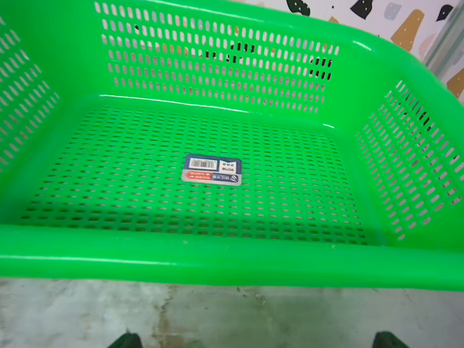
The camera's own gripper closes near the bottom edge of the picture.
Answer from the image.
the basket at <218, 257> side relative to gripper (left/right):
Left.
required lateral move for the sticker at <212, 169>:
Left.
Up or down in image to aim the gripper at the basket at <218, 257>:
Up.
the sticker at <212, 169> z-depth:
9 inches.
